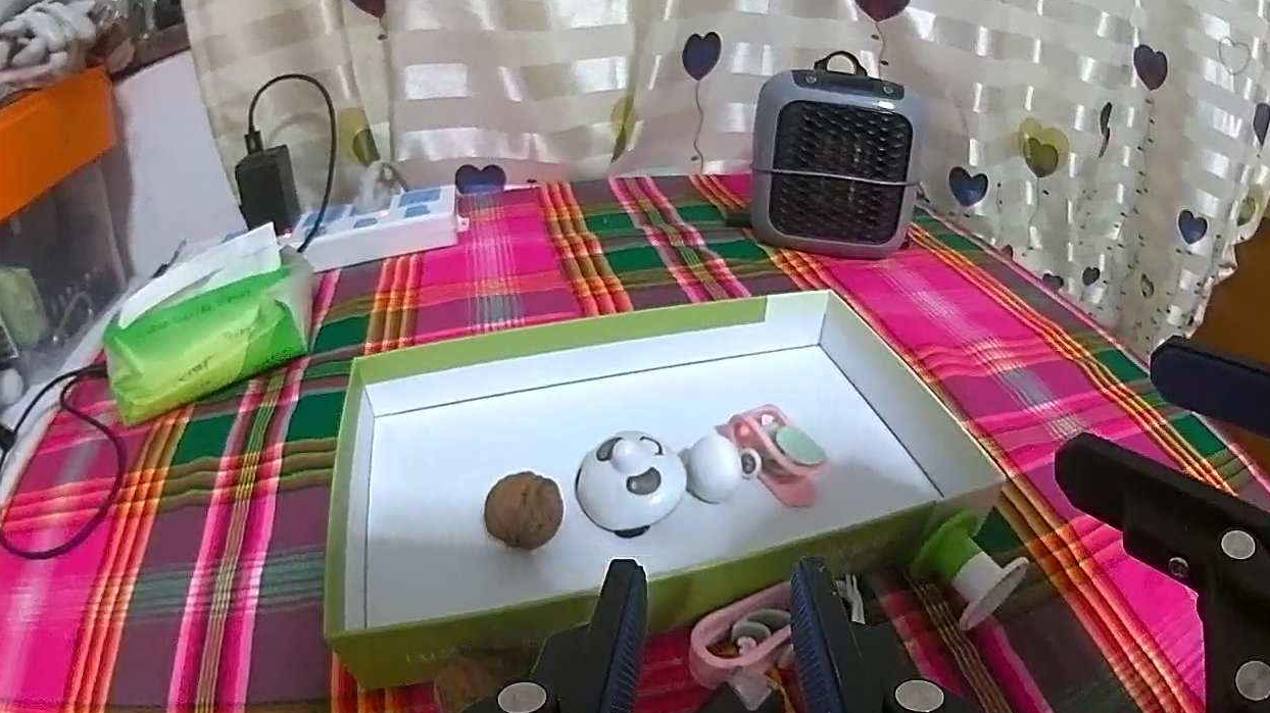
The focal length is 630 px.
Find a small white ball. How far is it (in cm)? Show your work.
Location: (714, 466)
Opposite edges: (706, 435), (720, 502)
Span in the image = √((720 − 706)² + (502 − 435)²) = 68 px
True span ≈ 2.7 cm
Distance = focal length × true span / span in the image = 630 × 2.7 / 68 = 25.0 cm
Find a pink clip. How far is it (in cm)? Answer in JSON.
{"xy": [753, 623], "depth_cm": 19.6}
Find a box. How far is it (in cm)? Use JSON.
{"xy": [436, 420], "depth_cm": 27.3}
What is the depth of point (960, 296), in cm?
41.8
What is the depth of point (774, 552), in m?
0.190
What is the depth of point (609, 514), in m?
0.227
